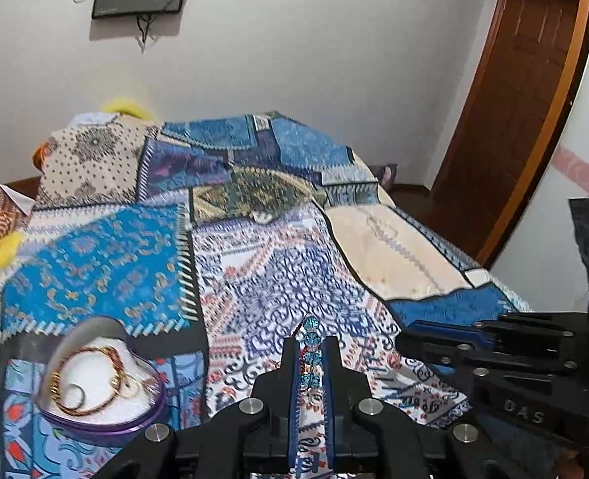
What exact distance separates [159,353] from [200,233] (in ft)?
0.522

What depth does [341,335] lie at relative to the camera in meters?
0.223

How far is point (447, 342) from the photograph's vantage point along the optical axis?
149 mm

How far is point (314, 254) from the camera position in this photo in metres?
0.297

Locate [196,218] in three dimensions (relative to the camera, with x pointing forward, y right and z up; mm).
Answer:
(429, -141, 32)

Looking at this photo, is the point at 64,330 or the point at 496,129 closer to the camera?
the point at 64,330

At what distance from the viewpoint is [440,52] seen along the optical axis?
1.578m

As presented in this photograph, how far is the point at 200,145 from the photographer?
2.326 ft

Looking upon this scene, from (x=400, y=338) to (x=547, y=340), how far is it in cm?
9.5

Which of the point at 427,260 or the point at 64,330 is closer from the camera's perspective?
the point at 64,330

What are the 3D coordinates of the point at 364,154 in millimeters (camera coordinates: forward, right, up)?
(1907, 445, 557)

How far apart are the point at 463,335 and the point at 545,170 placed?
1231 mm

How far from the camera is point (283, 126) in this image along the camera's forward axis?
82.0cm

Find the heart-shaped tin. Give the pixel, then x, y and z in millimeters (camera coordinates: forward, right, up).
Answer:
[99, 390], at (165, -141, -101)

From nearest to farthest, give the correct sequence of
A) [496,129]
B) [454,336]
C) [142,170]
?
[454,336] → [142,170] → [496,129]

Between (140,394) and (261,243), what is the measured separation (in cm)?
21.0

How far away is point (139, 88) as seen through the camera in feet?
3.785

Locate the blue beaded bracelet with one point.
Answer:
(309, 355)

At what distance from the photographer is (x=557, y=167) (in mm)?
846
